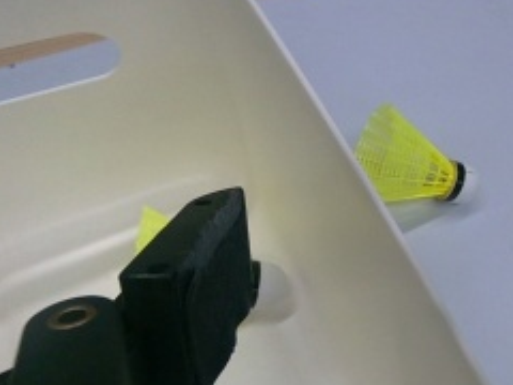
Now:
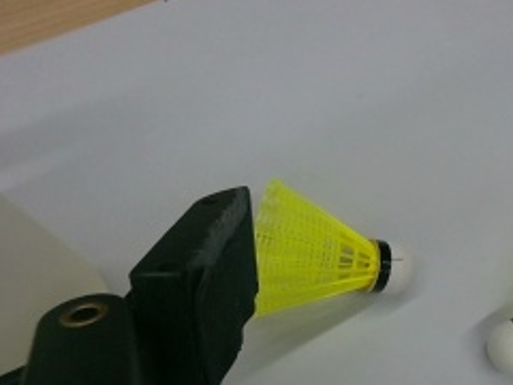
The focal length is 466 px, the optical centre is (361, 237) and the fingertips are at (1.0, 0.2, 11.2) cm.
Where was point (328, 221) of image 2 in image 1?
[424, 143]
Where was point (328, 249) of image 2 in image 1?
[421, 165]
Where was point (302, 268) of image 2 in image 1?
[400, 179]
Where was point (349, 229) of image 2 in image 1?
[437, 151]
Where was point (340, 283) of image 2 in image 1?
[428, 189]
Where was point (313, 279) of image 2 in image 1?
[406, 188]
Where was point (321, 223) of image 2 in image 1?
[418, 144]
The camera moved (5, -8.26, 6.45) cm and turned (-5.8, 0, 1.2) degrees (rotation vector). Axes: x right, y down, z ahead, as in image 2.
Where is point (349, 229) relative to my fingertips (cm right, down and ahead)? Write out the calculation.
Match in image 1: (437, 151)
Lens distortion: small
Corrected for the turn = (437, 151) rotated by (5.8, 0, -1.2) degrees = (436, 99)
Disparity in y = 99 - 229 = -130 px
Pixels from centre = 99 - 237 = -138 px
Depth = (focal length · move down - pixels from centre · move ahead) / disparity = (466 · (-8.26) - (-138) · 6.45) / (-130) = (-3849.16 - (-890.1)) / (-130) = -2959.06 / (-130) = 22.8 cm
Right of the camera = (x - centre x) · depth / focal length = (349 - 361) · 22.8 / 466 = -0.6 cm
Down from the camera = (y - centre y) · depth / focal length = (229 - 237) · 22.8 / 466 = -0.4 cm
From the fingertips = (right, down, depth) - fingertips = (-0.6, -0.4, 22.8) - (1.0, 0.2, 11.2) = (-1.6, -0.6, 11.6) cm
Between the fingers? no
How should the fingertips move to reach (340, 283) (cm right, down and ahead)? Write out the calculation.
Match in image 1: (428, 189)
Lens distortion: small
Corrected for the turn = (428, 189) rotated by (5.8, 0, -1.2) degrees = (428, 139)
Disparity in y = 139 - 283 = -144 px
Pixels from centre = 139 - 237 = -98 px
Depth = (focal length · move down - pixels from centre · move ahead) / disparity = (466 · (-8.26) - (-98) · 6.45) / (-144) = (-3849.16 - (-632.1)) / (-144) = -3217.06 / (-144) = 22.3 cm
Right of the camera = (x - centre x) · depth / focal length = (340 - 361) · 22.3 / 466 = -1.0 cm
Down from the camera = (y - centre y) · depth / focal length = (283 - 237) · 22.3 / 466 = 2.2 cm
From the fingertips = (right, down, depth) - fingertips = (-1.0, 2.2, 22.3) - (1.0, 0.2, 11.2) = (-2.0, 2.0, 11.1) cm
Between the fingers? no
